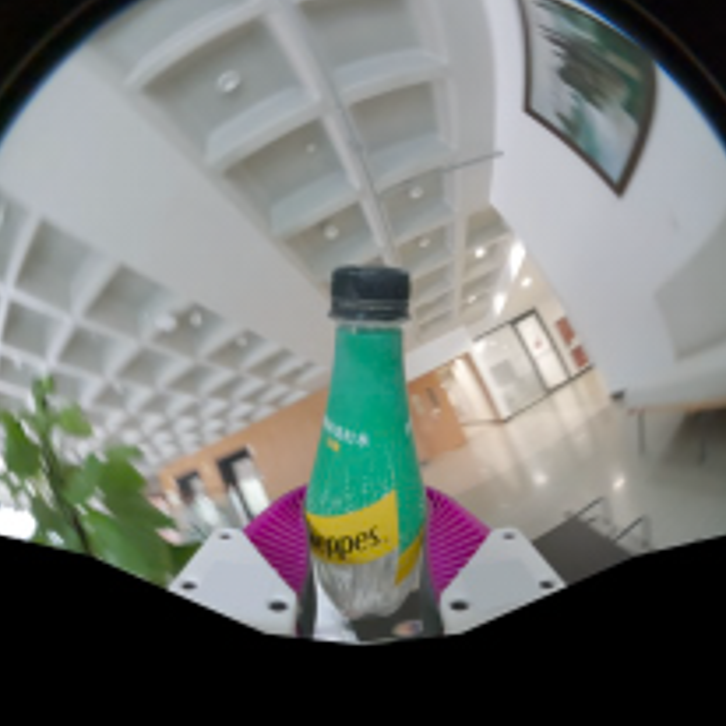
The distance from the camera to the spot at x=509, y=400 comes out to 7.55 m.
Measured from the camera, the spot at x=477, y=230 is 4.45 m away.
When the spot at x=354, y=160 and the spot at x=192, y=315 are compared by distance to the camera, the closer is the spot at x=354, y=160.
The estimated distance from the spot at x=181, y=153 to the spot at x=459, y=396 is 7.77 m.
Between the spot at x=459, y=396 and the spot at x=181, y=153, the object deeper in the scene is the spot at x=459, y=396.
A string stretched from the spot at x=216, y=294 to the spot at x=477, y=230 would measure 3.98 m.
